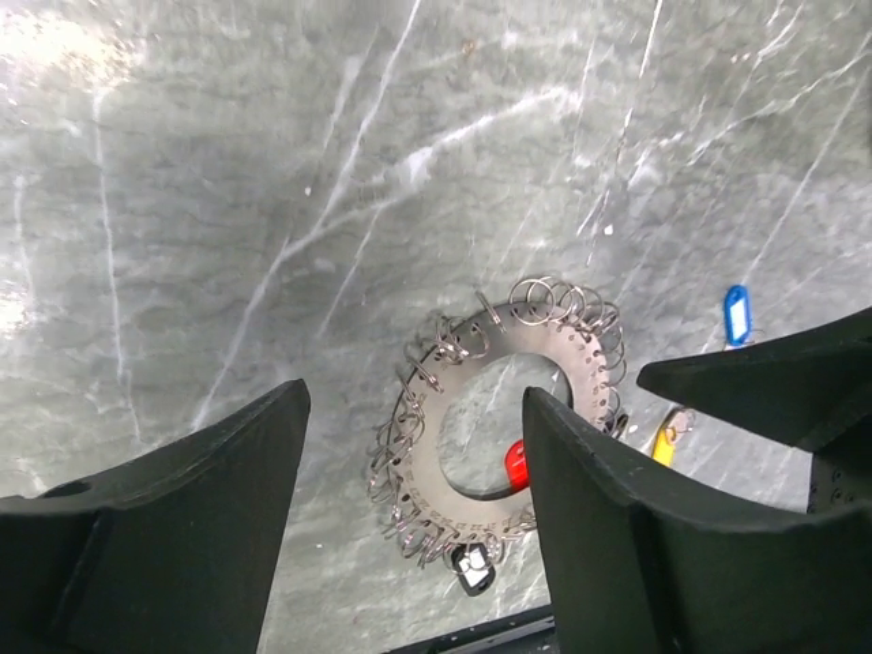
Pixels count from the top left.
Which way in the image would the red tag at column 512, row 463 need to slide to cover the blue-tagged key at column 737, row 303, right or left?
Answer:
right
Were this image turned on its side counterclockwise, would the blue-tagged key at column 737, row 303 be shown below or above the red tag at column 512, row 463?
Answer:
above
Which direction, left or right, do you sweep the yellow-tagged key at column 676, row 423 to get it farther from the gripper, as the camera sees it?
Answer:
right
